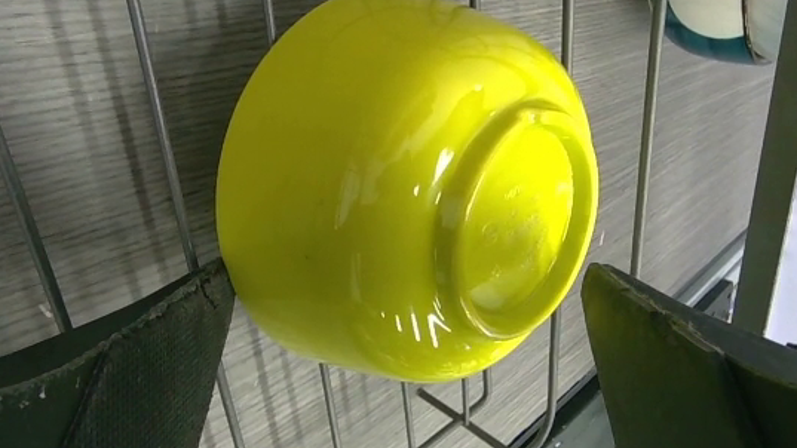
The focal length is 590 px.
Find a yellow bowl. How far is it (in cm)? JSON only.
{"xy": [405, 181], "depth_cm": 11.8}
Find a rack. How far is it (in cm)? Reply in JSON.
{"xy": [756, 300], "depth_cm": 17.5}
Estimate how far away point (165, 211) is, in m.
0.153
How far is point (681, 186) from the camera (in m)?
0.418
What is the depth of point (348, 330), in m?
0.126
